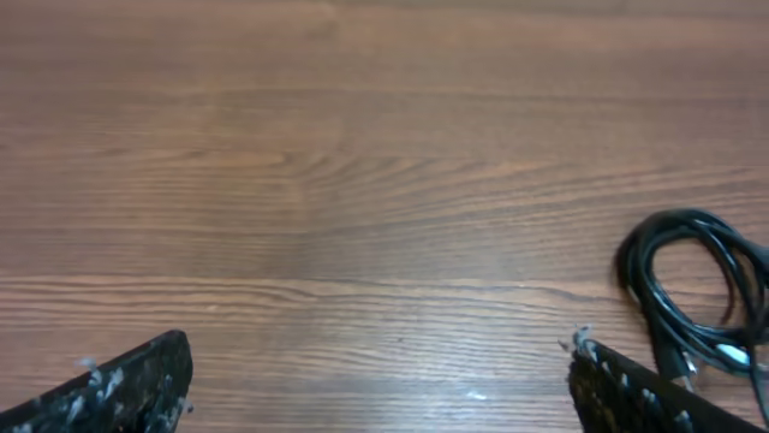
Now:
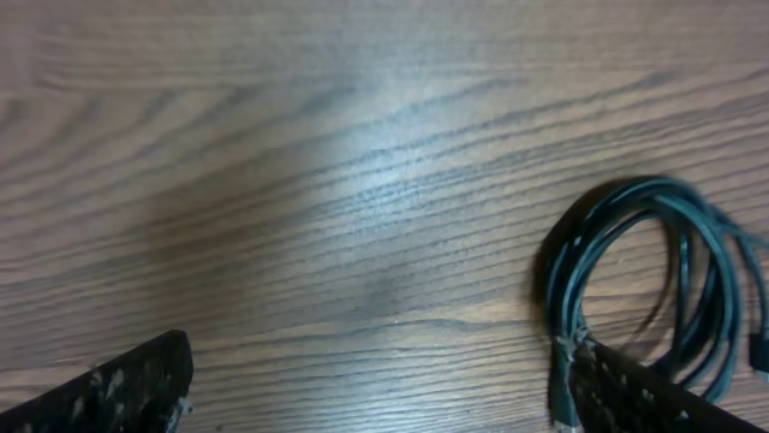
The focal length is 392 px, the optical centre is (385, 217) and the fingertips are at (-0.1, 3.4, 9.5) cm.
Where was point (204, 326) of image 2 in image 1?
[398, 270]
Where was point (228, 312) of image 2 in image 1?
[414, 263]
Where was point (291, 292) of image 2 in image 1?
[451, 257]
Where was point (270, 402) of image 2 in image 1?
[435, 327]
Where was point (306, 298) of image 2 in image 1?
[461, 262]
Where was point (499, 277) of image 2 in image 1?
[591, 267]
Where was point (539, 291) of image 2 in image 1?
[623, 280]
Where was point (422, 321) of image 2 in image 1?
[540, 288]
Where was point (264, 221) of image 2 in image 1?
[438, 217]
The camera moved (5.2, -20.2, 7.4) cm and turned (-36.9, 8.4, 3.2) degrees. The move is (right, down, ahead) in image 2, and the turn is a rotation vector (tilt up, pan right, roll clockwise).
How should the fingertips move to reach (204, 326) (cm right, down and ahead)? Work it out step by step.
Match in image 1: (398, 270)
Lens distortion: small
Without the rotation = (398, 270) rotated by (36.9, -8.4, -3.2) degrees = (331, -2)
Disparity in y = -2 − 326 = -328 px
Pixels from centre = -2 − 217 = -219 px
Depth = (focal length × move down − pixels from centre × move ahead) / disparity = (392 × (-20.2) − (-219) × 7.4) / (-328) = (-7918.4 − (-1620.6)) / (-328) = -6297.8 / (-328) = 19.2 cm
Right of the camera = (x − centre x) × depth / focal length = (204 − 385) × 19.2 / 392 = -8.9 cm
Down from the camera = (y − centre y) × depth / focal length = (326 − 217) × 19.2 / 392 = 5.3 cm
From the fingertips = (right, down, depth) − fingertips = (-8.9, 5.3, 19.2) − (-0.1, 3.4, 9.5) = (-8.8, 1.9, 9.7) cm
Between the fingers? no
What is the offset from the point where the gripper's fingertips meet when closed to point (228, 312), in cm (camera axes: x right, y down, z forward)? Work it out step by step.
Match in image 1: (414, 263)
Lens distortion: small
Without the rotation = (414, 263) rotated by (36.9, -8.4, -3.2) degrees = (349, -12)
Disparity in y = -12 − 312 = -324 px
Pixels from centre = -12 − 217 = -229 px
Depth = (focal length × move down − pixels from centre × move ahead) / disparity = (392 × (-20.2) − (-229) × 7.4) / (-324) = (-7918.4 − (-1694.6)) / (-324) = -6223.8 / (-324) = 19.2 cm
Right of the camera = (x − centre x) × depth / focal length = (228 − 385) × 19.2 / 392 = -7.7 cm
Down from the camera = (y − centre y) × depth / focal length = (312 − 217) × 19.2 / 392 = 4.7 cm
From the fingertips = (right, down, depth) − fingertips = (-7.7, 4.7, 19.2) − (-0.1, 3.4, 9.5) = (-7.6, 1.3, 9.7) cm
Between the fingers? no
